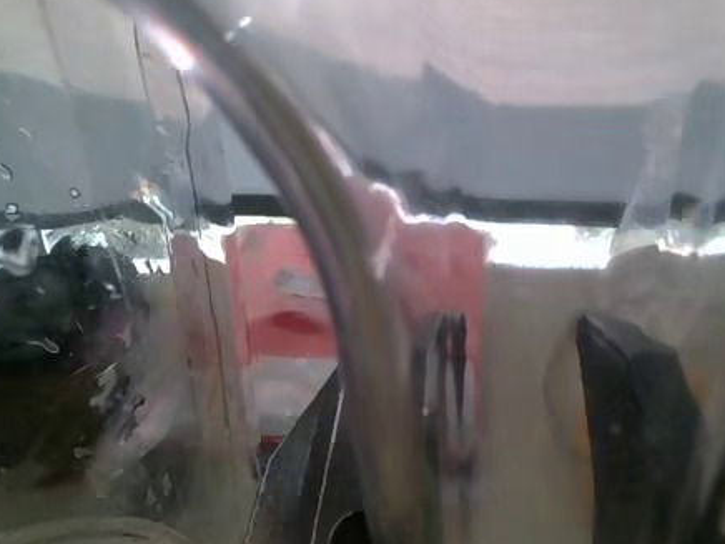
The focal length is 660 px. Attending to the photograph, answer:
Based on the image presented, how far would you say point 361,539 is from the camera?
0.207 feet

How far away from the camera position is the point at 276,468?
2.78 inches

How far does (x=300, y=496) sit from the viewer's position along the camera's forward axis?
6.6 centimetres

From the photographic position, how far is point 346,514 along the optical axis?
64 mm
